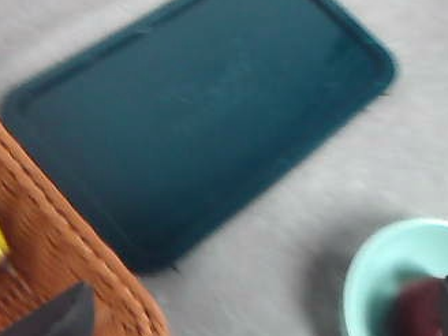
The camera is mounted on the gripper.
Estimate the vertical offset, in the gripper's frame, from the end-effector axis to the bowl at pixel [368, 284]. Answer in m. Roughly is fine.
0.15 metres down.
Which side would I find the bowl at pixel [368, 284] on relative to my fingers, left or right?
Right.
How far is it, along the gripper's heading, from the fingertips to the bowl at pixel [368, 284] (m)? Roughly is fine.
0.24 metres.
